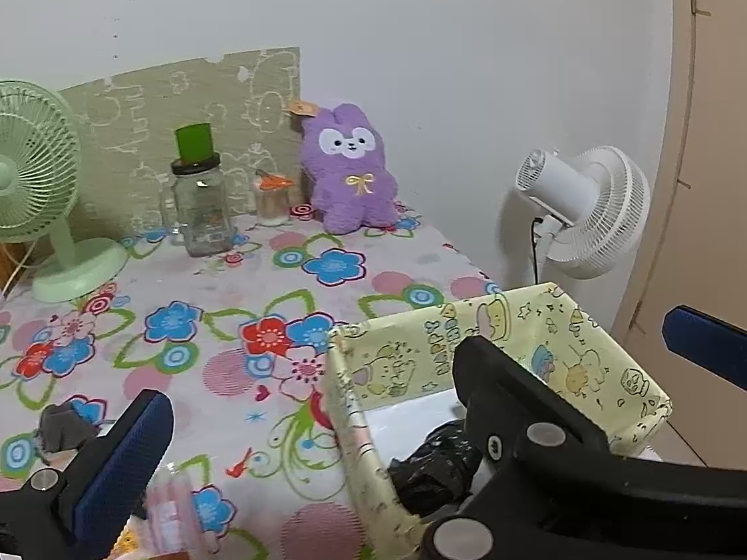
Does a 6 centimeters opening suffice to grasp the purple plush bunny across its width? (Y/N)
N

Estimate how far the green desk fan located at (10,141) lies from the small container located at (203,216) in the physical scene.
It's about 28.9 centimeters.

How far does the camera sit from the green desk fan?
About 33.8 centimeters from the camera.

